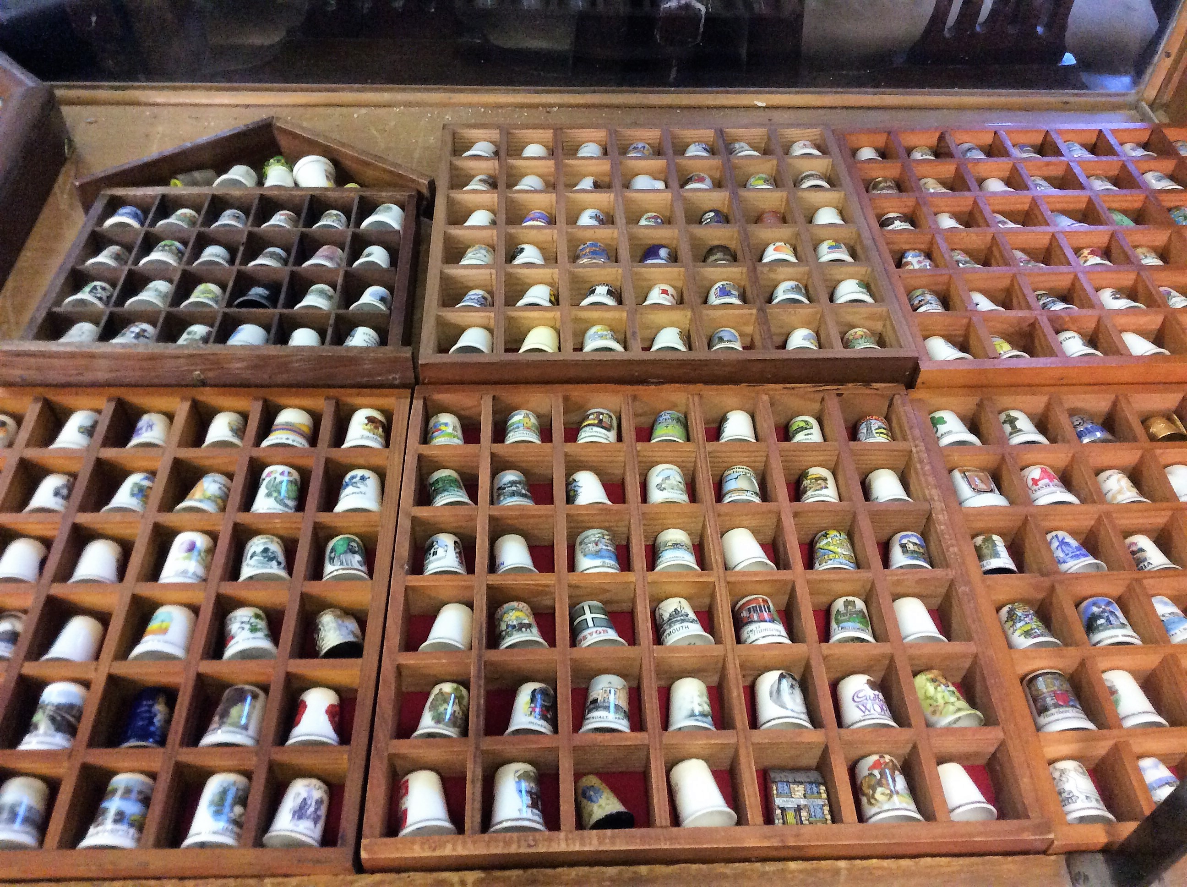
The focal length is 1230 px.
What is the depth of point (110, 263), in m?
0.707
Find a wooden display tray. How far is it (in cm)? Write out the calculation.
Pixel: (665, 666)
Opposite edges: (394, 605), (997, 671)
Span in the image = √((997 - 394)² + (671 - 605)²) = 607 px
Physical span ≈ 27.4 cm
Distance from the camera = focal length · physical span / span in the image = 1230 · 27.4 / 607 = 55.5 cm
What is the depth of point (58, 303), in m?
0.676
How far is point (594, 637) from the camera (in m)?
0.556
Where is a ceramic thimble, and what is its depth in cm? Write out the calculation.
Pixel: (120, 813)
Opposite edges: (99, 848), (144, 774)
Span in the image = √((144 - 99)² + (848 - 774)²) = 87 px
Physical span ≈ 3.5 cm
Distance from the camera = focal length · physical span / span in the image = 1230 · 3.5 / 87 = 49.5 cm
